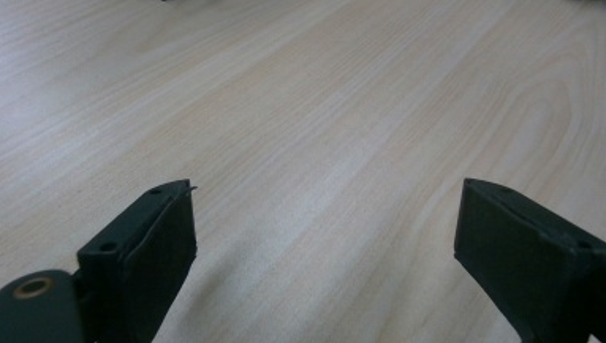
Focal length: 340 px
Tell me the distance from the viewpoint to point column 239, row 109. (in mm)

About 162mm

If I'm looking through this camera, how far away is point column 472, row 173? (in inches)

About 5.7in

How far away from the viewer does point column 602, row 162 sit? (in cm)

About 15.3cm

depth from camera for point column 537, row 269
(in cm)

About 6.8cm

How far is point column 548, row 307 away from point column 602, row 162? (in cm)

About 12.6cm

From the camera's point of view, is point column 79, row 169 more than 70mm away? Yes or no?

Yes

